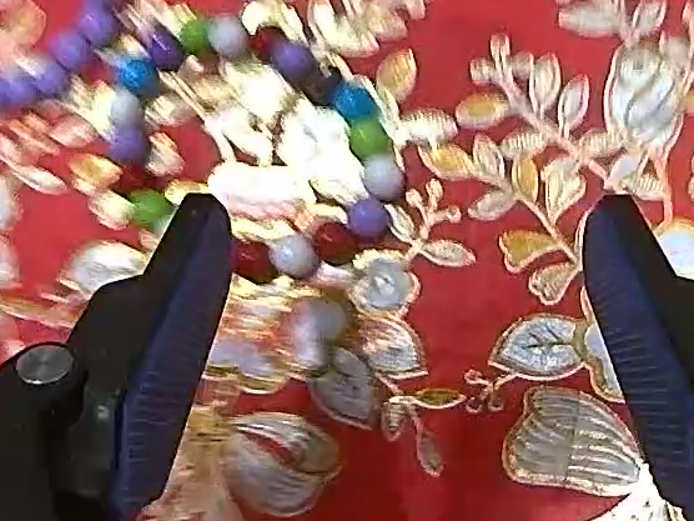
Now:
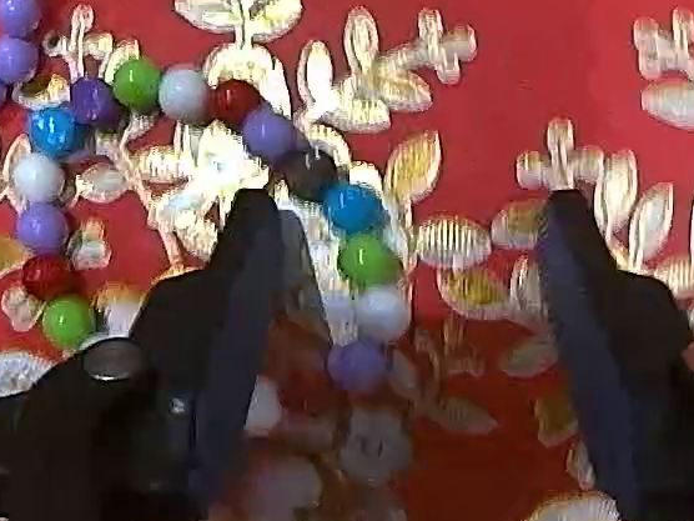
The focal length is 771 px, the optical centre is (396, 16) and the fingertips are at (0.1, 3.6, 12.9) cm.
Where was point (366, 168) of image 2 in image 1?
[363, 79]
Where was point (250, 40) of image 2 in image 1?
out of view
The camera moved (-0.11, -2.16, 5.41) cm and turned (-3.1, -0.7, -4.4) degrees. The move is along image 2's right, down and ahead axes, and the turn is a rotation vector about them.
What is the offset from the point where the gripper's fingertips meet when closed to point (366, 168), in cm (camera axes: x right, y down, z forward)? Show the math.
Same point in image 1: (363, 79)
Lens distortion: small
Corrected for the turn = (363, 79) rotated by (3.1, 0.7, 4.4) degrees = (369, 35)
Disparity in y = 35 - 168 = -133 px
Pixels from centre = 35 - 16 = 19 px
Depth = (focal length · move down - pixels from centre · move ahead) / disparity = (771 · (-2.16) - 19 · 5.41) / (-133) = (-1665.36 - 102.79) / (-133) = -1768.15 / (-133) = 13.3 cm
Right of the camera = (x - centre x) · depth / focal length = (366 - 396) · 13.3 / 771 = -0.5 cm
Down from the camera = (y - centre y) · depth / focal length = (168 - 16) · 13.3 / 771 = 2.6 cm
Offset = (right, down, depth) - fingertips = (-0.5, 2.6, 13.3) - (0.1, 3.6, 12.9) = (-0.6, -1.0, 0.4) cm
Between the fingers? maybe
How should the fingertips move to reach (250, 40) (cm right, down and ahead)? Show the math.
Same point in image 1: out of view, so can't triangulate
Depth by eye ≈ 13.8 cm
Right of the camera = (x - centre x) · depth / focal length = (250 - 396) · 13.8 / 771 = -2.6 cm
Down from the camera = (y - centre y) · depth / focal length = (40 - 16) · 13.8 / 771 = 0.4 cm
Offset = (right, down, depth) - fingertips = (-2.6, 0.4, 13.8) - (0.1, 3.6, 12.9) = (-2.7, -3.2, 0.9) cm
Between the fingers? no
